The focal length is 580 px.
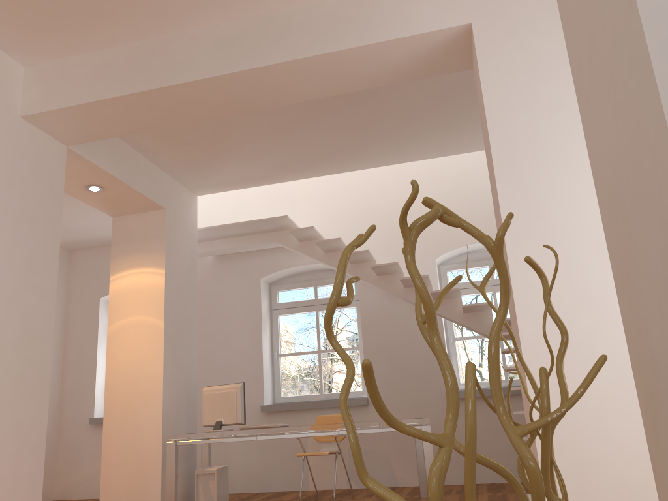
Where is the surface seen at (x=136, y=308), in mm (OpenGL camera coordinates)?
(-1976, -578, -5793)

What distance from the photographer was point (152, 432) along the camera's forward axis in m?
5.42

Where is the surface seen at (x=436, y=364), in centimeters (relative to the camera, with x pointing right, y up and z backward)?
(120, -134, -682)

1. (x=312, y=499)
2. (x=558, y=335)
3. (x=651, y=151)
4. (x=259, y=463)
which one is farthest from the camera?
(x=259, y=463)

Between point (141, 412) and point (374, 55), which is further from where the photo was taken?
point (141, 412)

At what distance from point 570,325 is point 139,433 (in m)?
4.18

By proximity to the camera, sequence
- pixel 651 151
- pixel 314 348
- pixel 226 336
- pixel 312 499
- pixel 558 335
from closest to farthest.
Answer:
pixel 651 151
pixel 558 335
pixel 312 499
pixel 226 336
pixel 314 348

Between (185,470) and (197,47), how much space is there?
4022 mm

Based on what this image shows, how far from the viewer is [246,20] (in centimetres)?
384

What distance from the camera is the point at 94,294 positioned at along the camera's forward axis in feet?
26.9

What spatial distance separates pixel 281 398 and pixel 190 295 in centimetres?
207

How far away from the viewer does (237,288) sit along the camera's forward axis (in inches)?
303

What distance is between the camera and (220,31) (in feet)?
12.7

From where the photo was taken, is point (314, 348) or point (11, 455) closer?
point (11, 455)

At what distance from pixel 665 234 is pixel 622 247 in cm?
19

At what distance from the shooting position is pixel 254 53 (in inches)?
148

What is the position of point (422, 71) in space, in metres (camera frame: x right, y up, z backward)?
(0.59, 1.20, -3.89)

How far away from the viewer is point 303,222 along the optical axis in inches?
303

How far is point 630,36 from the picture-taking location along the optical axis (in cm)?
68

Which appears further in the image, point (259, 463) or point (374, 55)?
point (259, 463)

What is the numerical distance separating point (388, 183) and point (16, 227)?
467 centimetres

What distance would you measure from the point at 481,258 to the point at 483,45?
14.1ft

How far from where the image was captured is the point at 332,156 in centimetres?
598
